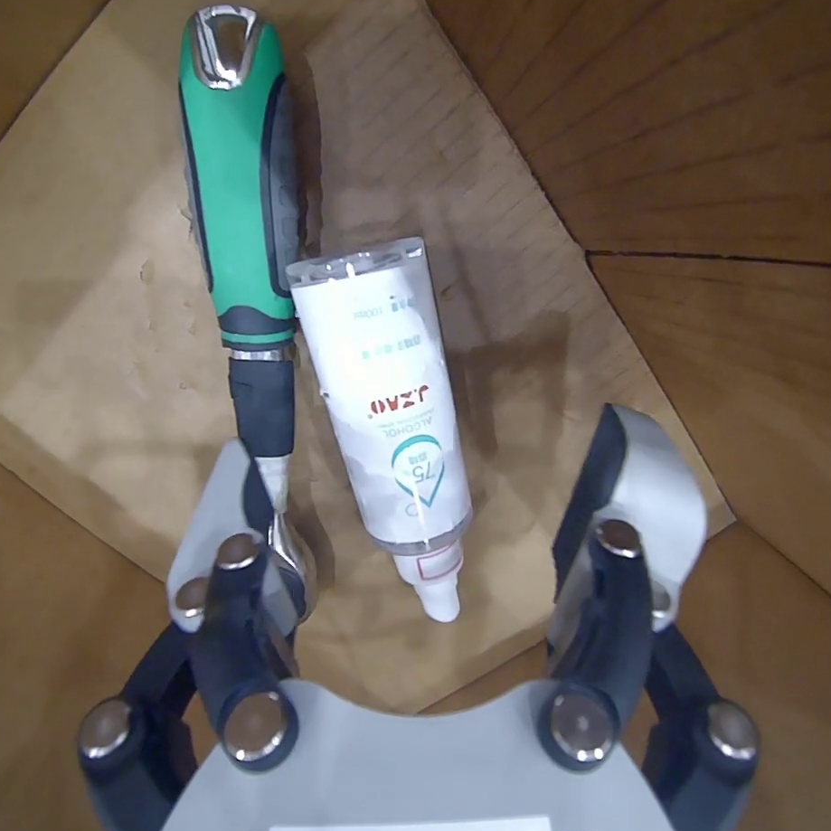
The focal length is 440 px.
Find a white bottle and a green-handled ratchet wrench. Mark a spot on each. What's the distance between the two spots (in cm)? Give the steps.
White bottle: pixel (366, 307), depth ≈ 11.0 cm
Green-handled ratchet wrench: pixel (233, 89), depth ≈ 10.3 cm
Difference across the image ≈ 6.3 cm
Depth difference = 11.0 - 10.3 = 0.7 cm
Total distance = sqrt(difference across the image^2 + depth difference^2) = sqrt(6.3^2 + 0.7^2) = 6.3 cm
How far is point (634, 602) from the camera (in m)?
0.069
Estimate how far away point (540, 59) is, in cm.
9.0
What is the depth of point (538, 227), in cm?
14.5
